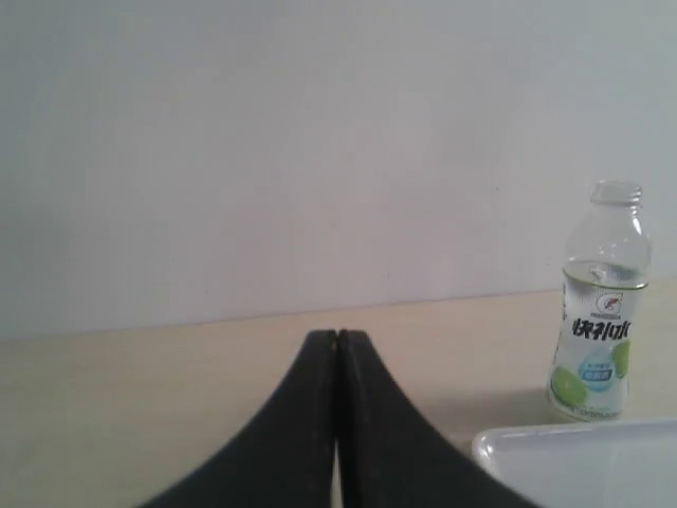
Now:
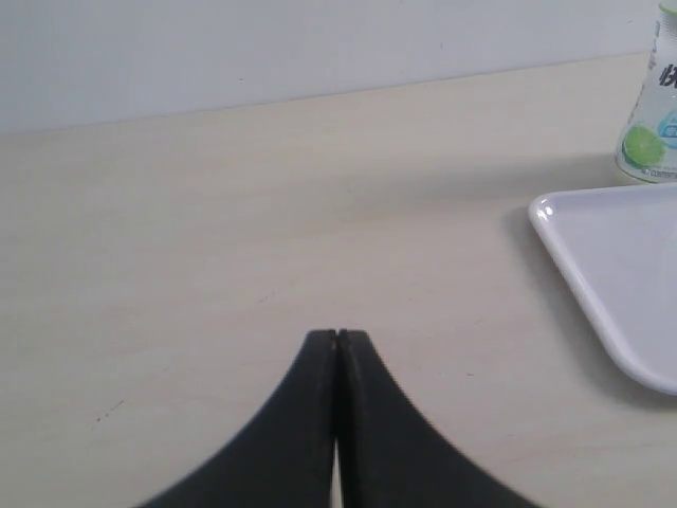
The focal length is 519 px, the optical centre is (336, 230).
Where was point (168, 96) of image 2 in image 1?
[134, 315]
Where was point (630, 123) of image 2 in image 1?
[555, 364]
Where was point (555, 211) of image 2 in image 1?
[497, 449]
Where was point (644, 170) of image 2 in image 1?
[573, 409]
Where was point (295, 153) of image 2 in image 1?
[252, 377]
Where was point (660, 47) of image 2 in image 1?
[568, 303]
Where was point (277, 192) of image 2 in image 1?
[231, 419]
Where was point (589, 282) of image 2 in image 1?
out of view
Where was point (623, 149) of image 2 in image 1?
[552, 388]
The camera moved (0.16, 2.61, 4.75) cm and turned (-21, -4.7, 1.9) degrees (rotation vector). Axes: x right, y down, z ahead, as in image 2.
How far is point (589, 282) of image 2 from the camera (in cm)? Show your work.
Match in image 1: out of view, so can't triangulate
Depth ≈ 36.1 cm
